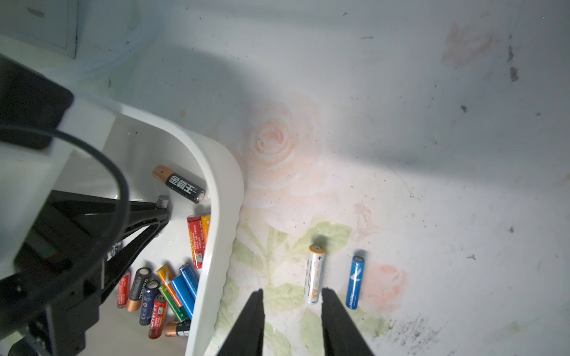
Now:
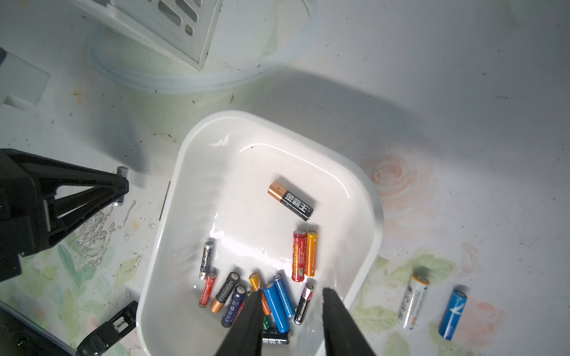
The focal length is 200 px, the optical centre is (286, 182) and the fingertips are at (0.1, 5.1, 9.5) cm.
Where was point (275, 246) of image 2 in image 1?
[177, 234]
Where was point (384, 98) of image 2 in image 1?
[252, 59]
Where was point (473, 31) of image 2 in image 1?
out of view
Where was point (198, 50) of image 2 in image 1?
[60, 35]
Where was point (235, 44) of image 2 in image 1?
[102, 23]
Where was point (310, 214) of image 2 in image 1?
[198, 195]
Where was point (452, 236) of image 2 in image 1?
[343, 199]
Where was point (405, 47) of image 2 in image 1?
out of view
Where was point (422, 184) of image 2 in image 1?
[305, 147]
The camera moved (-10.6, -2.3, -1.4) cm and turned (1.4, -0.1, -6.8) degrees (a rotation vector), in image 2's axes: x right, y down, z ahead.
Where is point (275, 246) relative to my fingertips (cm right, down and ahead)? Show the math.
Same point in image 1: (177, 234)
Lens distortion: small
Without the rotation = (177, 234) rotated by (-1.4, 0.1, 6.8) degrees = (171, 226)
Shift in x = 171 − 275 = -104 px
Pixels from centre = 171 − 286 = -115 px
Depth = (focal length × move right − pixels from centre × move ahead) / shift = (200 × (-10.6) − (-115) × (-1.4)) / (-104) = (-2120 − 161) / (-104) = -2281 / (-104) = 21.9 cm
Right of the camera ≈ -1.2 cm
Down from the camera ≈ 6.5 cm
Offset = (right, down, depth) − fingertips = (-1.2, 6.5, 21.9) − (0.1, 5.1, 9.5) = (-1.3, 1.4, 12.4) cm
Between the fingers? no
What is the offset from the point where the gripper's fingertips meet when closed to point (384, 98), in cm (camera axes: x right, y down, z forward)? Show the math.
Same point in image 1: (252, 59)
Lens distortion: small
Without the rotation = (252, 59) rotated by (-1.4, 0.1, 6.8) degrees = (267, 63)
Shift in x = 267 − 384 = -117 px
Pixels from centre = 267 − 286 = -19 px
Depth = (focal length × move right − pixels from centre × move ahead) / shift = (200 × (-10.6) − (-19) × (-1.4)) / (-117) = (-2120 − 26.6) / (-117) = -2146.6 / (-117) = 18.3 cm
Right of the camera ≈ 9.0 cm
Down from the camera ≈ -7.3 cm
Offset = (right, down, depth) − fingertips = (9.0, -7.3, 18.3) − (0.1, 5.1, 9.5) = (8.9, -12.4, 8.8) cm
Between the fingers? no
